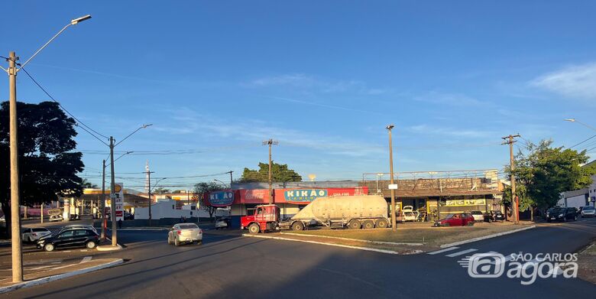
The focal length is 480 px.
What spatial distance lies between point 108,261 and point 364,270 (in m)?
12.6

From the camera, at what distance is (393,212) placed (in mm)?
37281

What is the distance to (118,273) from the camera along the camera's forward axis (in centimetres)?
1753

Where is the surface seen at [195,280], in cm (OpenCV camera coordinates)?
(-313, 397, 1450)

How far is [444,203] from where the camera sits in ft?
186

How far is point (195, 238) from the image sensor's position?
32344mm

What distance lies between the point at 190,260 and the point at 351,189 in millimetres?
39237

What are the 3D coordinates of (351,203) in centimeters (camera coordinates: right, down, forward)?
(490, 494, 4403)

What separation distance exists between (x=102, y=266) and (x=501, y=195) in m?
47.5

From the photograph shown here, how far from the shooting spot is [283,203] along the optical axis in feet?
198

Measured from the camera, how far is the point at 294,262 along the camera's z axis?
18.8m

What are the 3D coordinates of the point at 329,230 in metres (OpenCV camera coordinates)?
(2.71, 6.93, 40.81)

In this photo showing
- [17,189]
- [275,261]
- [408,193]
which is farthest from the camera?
[408,193]

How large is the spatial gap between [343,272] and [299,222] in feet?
96.4

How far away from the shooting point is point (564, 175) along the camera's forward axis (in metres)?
55.1

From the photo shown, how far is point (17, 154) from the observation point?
1602 centimetres

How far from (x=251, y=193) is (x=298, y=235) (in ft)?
69.4

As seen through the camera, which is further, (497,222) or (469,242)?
(497,222)

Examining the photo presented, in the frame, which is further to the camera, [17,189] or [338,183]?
[338,183]

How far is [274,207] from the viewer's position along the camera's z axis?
44.2 m

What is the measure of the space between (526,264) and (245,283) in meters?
9.45

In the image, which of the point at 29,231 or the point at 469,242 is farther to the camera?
the point at 29,231

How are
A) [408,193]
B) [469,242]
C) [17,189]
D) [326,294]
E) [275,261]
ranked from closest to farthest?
[326,294] → [17,189] → [275,261] → [469,242] → [408,193]
